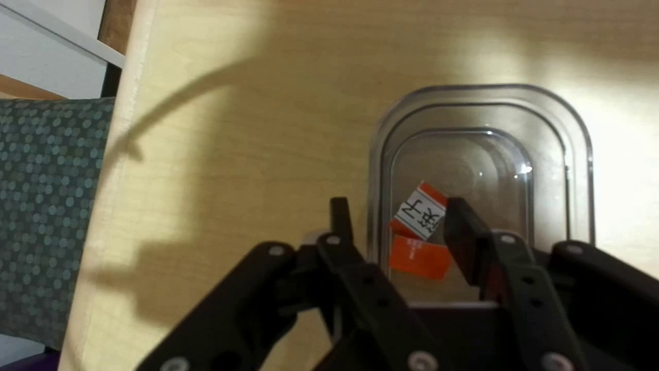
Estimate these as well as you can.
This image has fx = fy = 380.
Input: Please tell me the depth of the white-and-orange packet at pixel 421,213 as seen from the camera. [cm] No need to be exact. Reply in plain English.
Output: Around 19 cm.
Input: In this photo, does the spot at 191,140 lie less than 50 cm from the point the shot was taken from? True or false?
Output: true
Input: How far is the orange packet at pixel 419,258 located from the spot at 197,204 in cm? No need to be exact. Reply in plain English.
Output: It comes to 13 cm.
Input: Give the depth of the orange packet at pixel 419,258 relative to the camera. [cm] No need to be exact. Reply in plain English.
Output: Close to 19 cm.
